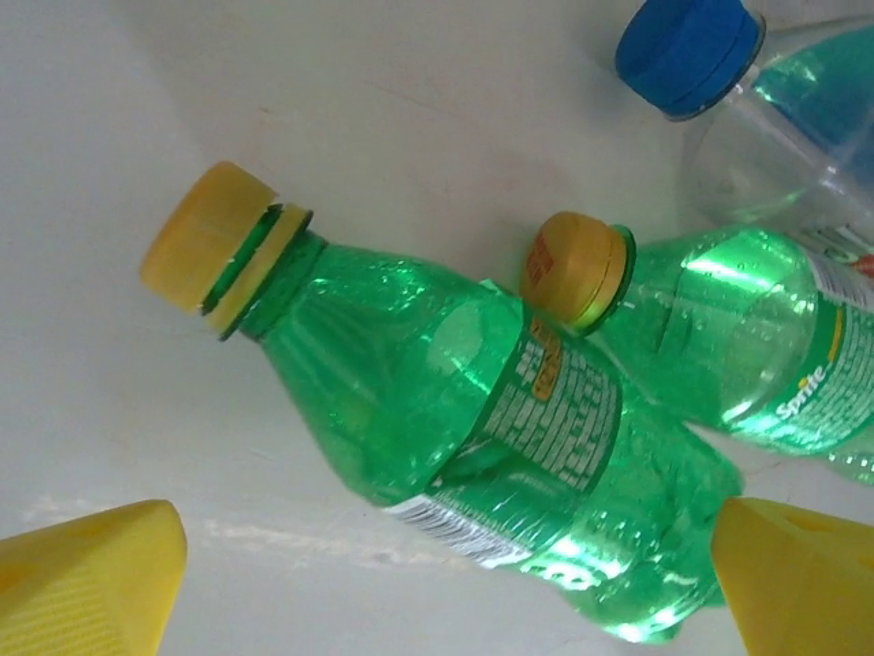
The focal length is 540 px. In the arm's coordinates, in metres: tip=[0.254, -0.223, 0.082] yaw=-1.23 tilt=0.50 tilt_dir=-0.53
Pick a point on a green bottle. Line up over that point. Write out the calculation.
Green bottle: at (478, 422)
Where the gripper would land: (427, 505)
Offset right in the picture ≈ 0.009 m
Offset up in the picture ≈ 0.016 m
Picture right, in the arm's axes = (cos(yaw), sin(yaw)) = (cos(-1.23), sin(-1.23)) = (0.334, -0.942)
Picture up, in the arm's axes = (-sin(yaw), cos(yaw)) = (0.942, 0.334)
Move = offset right × picture right + offset up × picture up = 0.009 × (0.334, -0.942) + 0.016 × (0.942, 0.334) = (0.018, -0.003) m
New position = tip + move = (0.254, -0.223) + (0.018, -0.003) = (0.272, -0.226) m
Distance to move = √(0.018² + (-0.003)²) = 0.018 m
Lined up before the move (within 0.02 m)? 0.018 < 0.02, so yes
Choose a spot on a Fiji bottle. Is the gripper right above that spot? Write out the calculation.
Fiji bottle: at (774, 105)
Where the gripper would land: (427, 505)
Offset right in the picture ≈ 0.103 m
Offset up in the picture ≈ 0.083 m
Picture right, in the arm's axes = (cos(yaw), sin(yaw)) = (cos(-1.23), sin(-1.23)) = (0.334, -0.942)
Picture up, in the arm's axes = (-sin(yaw), cos(yaw)) = (0.942, 0.334)
Move = offset right × picture right + offset up × picture up = 0.103 × (0.334, -0.942) + 0.083 × (0.942, 0.334) = (0.113, -0.069) m
New position = tip + move = (0.254, -0.223) + (0.113, -0.069) = (0.367, -0.292) m
Distance to move = √(0.113² + (-0.069)²) = 0.132 m
Lined up (within 0.02 m)? 0.132 ≥ 0.02, so no
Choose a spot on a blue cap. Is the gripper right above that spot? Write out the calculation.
Blue cap: at (684, 51)
Where the gripper would land: (427, 505)
Offset right in the picture ≈ 0.076 m
Offset up in the picture ≈ 0.096 m
Picture right, in the arm's axes = (cos(yaw), sin(yaw)) = (cos(-1.23), sin(-1.23)) = (0.334, -0.942)
Picture up, in the arm's axes = (-sin(yaw), cos(yaw)) = (0.942, 0.334)
Move = offset right × picture right + offset up × picture up = 0.076 × (0.334, -0.942) + 0.096 × (0.942, 0.334) = (0.116, -0.040) m
New position = tip + move = (0.254, -0.223) + (0.116, -0.040) = (0.370, -0.263) m
Distance to move = √(0.116² + (-0.040)²) = 0.123 m
Lined up (within 0.02 m)? 0.123 ≥ 0.02, so no
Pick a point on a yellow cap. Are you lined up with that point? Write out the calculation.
Yellow cap: at (578, 256)
Where the gripper would land: (427, 505)
Offset right in the picture ≈ 0.050 m
Offset up in the picture ≈ 0.046 m
Picture right, in the arm's axes = (cos(yaw), sin(yaw)) = (cos(-1.23), sin(-1.23)) = (0.334, -0.942)
Picture up, in the arm's axes = (-sin(yaw), cos(yaw)) = (0.942, 0.334)
Move = offset right × picture right + offset up × picture up = 0.050 × (0.334, -0.942) + 0.046 × (0.942, 0.334) = (0.060, -0.032) m
New position = tip + move = (0.254, -0.223) + (0.060, -0.032) = (0.314, -0.255) m
Distance to move = √(0.060² + (-0.032)²) = 0.068 m
Lined up (within 0.02 m)? 0.068 ≥ 0.02, so no
